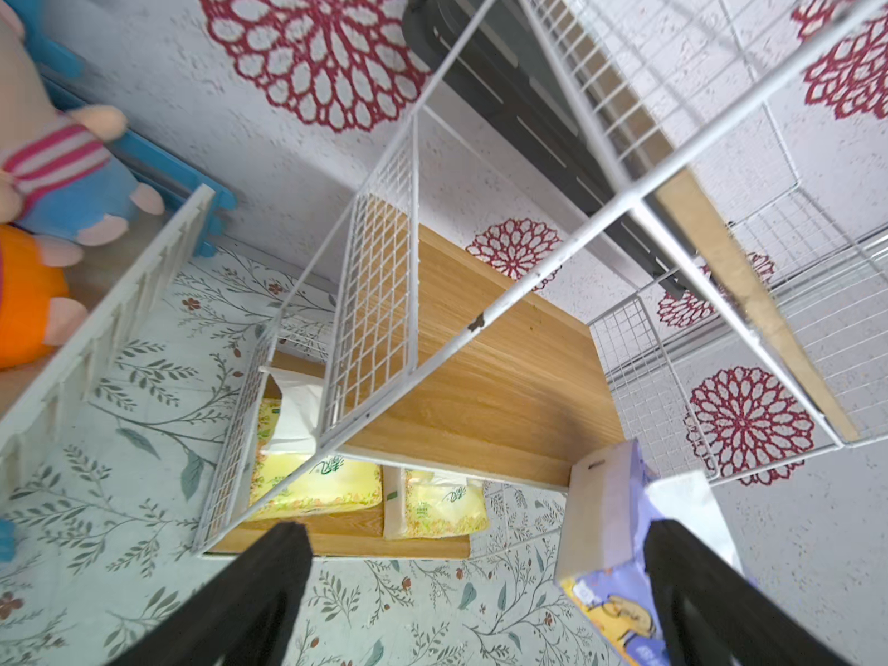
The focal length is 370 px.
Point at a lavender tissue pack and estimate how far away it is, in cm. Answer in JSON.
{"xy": [619, 497], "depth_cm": 22.1}
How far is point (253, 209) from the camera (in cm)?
47.1
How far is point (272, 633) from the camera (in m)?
0.079
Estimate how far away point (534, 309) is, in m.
0.377
